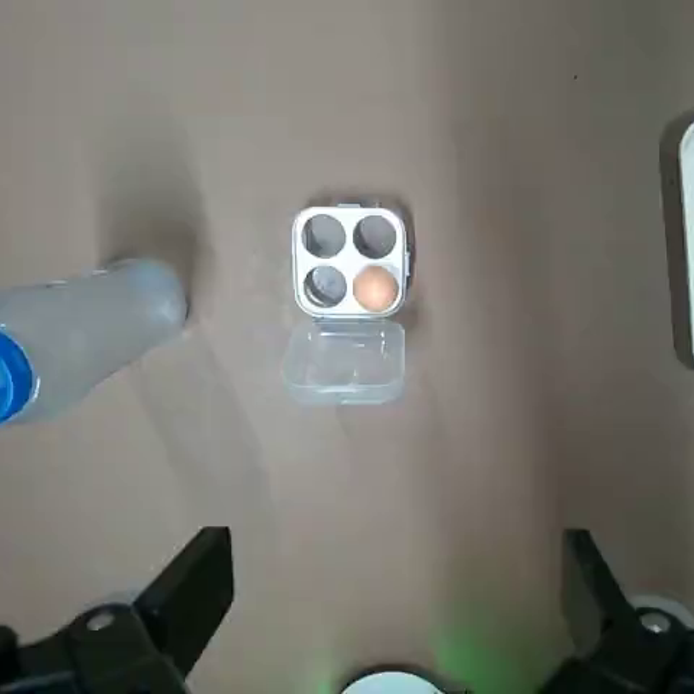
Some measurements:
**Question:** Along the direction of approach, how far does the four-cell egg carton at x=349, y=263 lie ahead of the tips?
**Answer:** approx. 383 millimetres

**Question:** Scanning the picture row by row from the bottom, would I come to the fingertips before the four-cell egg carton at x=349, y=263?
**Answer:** yes

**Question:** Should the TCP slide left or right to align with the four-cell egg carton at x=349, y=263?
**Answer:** left

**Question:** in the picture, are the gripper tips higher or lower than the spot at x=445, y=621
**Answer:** higher

